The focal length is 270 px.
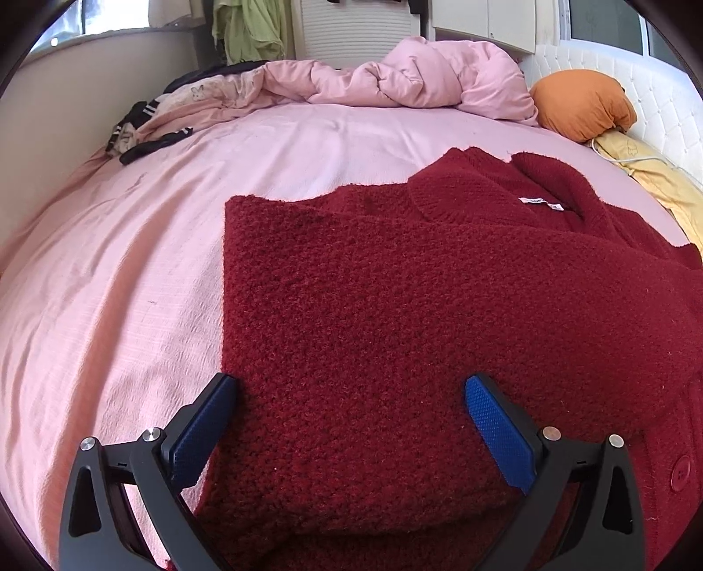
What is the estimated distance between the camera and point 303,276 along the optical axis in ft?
0.411

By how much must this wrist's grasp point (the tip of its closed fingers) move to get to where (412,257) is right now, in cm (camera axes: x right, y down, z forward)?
(3.2, -5.6, 0.6)

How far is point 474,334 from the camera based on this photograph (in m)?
0.112

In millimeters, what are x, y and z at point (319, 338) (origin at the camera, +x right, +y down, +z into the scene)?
(-13, 16, 110)

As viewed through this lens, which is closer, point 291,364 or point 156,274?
point 291,364

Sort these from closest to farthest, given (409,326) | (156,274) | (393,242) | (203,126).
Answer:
(409,326) → (393,242) → (156,274) → (203,126)

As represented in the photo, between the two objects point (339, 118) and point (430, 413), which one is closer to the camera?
point (430, 413)

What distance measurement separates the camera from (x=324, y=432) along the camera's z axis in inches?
3.52

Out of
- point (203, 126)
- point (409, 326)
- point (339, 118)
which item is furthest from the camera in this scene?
point (203, 126)

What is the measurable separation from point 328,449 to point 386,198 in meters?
0.167

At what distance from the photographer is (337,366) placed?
10.4cm

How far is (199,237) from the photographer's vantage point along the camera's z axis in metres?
0.194

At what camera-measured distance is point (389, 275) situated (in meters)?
0.129

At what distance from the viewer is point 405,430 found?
9.0cm

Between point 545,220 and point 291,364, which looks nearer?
point 291,364

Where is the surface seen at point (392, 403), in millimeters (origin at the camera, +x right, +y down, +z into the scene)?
(15, 39, 96)

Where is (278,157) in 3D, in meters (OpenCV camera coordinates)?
(-0.092, -0.180, 0.301)

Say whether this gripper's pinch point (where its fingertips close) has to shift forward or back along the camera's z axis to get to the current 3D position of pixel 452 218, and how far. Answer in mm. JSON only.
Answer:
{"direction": "forward", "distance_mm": 37}

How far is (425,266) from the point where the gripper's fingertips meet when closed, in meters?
0.064

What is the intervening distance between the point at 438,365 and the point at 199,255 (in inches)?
6.90

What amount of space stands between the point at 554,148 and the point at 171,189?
27.29 inches

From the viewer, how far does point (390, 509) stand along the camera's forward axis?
0.236 ft

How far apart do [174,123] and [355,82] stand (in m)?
0.529

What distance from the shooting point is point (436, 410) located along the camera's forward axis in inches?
3.73

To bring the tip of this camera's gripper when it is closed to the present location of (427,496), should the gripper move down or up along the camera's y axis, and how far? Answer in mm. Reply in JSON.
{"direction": "down", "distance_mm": 35}

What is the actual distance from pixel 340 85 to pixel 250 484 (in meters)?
0.775

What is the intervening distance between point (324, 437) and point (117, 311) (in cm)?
16.7
